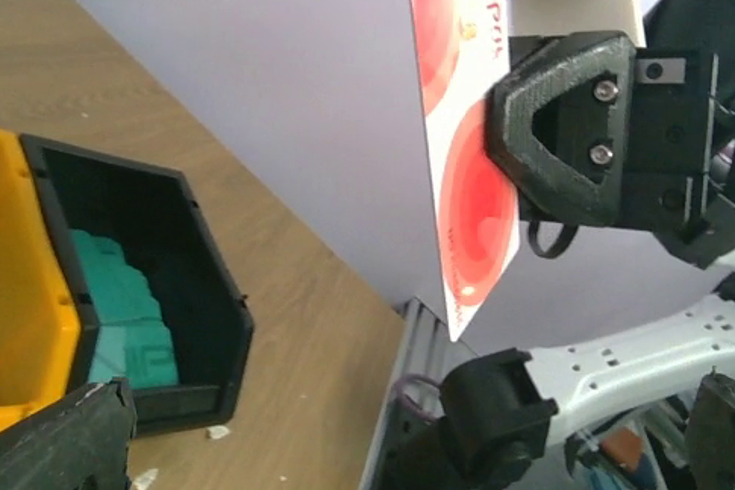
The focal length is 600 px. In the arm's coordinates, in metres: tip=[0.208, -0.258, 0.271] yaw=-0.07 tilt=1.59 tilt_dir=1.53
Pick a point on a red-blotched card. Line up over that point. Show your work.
Red-blotched card: pixel (459, 17)
Spot straight below the gripper: below the picture
Gap right in the picture: about -0.027 m
Gap up in the picture: about 0.066 m
Picture right, in the arm's axes = (cos(yaw), sin(yaw)) = (cos(-0.07), sin(-0.07)) = (0.998, -0.070)
Picture up, in the arm's axes = (-sin(yaw), cos(yaw)) = (0.070, 0.998)
Move = gap right * picture right + gap up * picture up = -0.027 * (0.998, -0.070) + 0.066 * (0.070, 0.998) = (-0.022, 0.068) m
Goal = tip + move = (0.208, -0.258) + (-0.022, 0.068) = (0.186, -0.190) m
Distance to move = sqrt((-0.022)^2 + 0.068^2) = 0.071 m
Lined up before moving (within 0.02 m)? 0.071 >= 0.02, so no
